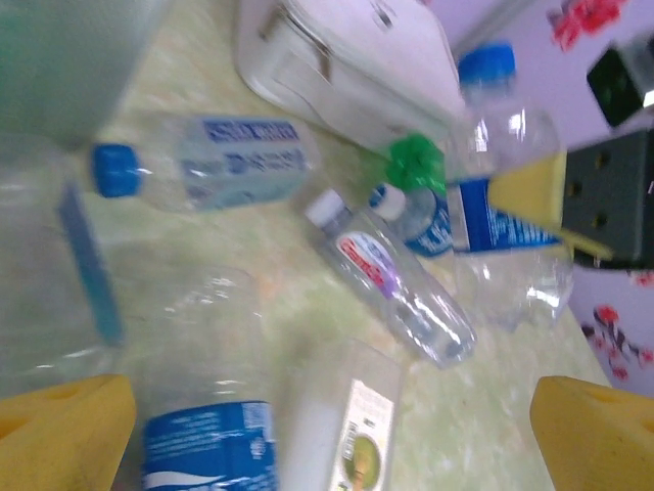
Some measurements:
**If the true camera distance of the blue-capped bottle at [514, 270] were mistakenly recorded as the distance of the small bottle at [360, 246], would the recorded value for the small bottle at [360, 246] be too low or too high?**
Too low.

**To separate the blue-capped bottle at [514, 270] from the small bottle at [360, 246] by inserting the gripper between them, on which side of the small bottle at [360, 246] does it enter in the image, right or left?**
Right.

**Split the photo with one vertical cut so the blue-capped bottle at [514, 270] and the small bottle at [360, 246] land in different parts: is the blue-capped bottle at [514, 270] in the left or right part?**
Right.

